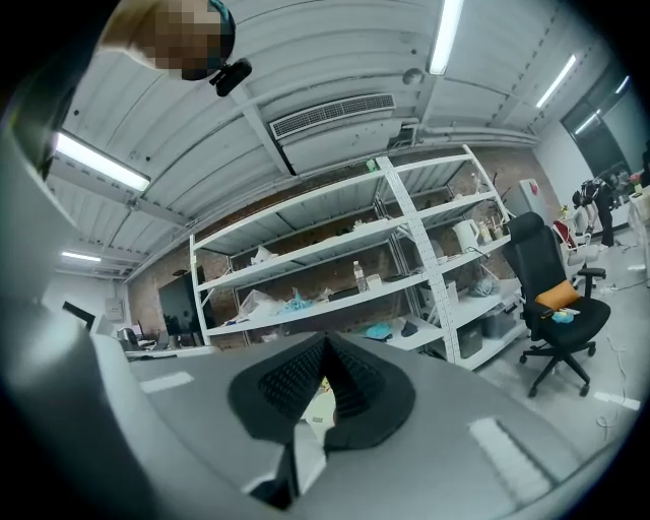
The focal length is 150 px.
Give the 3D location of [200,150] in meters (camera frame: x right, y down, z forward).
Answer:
(-1.411, -1.177, 1.208)

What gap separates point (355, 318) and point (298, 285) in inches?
28.54

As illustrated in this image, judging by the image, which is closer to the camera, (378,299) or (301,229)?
(378,299)

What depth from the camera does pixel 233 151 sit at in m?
1.417

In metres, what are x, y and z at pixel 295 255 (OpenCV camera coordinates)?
(-0.228, -0.008, 1.063)

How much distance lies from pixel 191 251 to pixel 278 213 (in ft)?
3.284

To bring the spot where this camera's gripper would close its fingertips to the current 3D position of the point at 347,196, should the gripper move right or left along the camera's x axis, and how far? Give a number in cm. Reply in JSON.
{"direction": "right", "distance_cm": 19.1}

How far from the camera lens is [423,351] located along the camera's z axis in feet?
4.076

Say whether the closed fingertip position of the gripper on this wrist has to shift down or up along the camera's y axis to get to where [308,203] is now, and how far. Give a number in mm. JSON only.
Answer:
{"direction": "up", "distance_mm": 508}

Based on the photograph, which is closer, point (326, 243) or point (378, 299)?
point (326, 243)

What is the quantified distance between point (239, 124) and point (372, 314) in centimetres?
241.0

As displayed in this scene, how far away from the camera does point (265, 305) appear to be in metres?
1.211

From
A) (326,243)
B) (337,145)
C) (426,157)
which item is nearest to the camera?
(326,243)

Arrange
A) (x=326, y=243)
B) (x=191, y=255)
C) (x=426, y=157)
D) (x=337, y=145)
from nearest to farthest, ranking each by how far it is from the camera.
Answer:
1. (x=326, y=243)
2. (x=191, y=255)
3. (x=337, y=145)
4. (x=426, y=157)

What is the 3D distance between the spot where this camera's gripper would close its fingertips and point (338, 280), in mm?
1546

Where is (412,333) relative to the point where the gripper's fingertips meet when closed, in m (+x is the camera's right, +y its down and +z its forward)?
(0.620, 0.501, 0.844)

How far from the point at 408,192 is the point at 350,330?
164.5 centimetres

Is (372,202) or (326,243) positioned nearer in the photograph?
(326,243)

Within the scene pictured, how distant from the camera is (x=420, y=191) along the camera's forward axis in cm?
155.9

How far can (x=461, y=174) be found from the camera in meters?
1.583

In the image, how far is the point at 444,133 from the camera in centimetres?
140.1

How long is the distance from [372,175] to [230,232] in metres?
1.298

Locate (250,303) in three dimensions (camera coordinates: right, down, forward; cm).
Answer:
(-65.4, 39.7, 119.3)

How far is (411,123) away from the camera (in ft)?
4.328

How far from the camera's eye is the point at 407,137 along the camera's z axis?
1.588 m

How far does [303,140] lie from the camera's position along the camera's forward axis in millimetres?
1320

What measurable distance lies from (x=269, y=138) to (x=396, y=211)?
1574mm
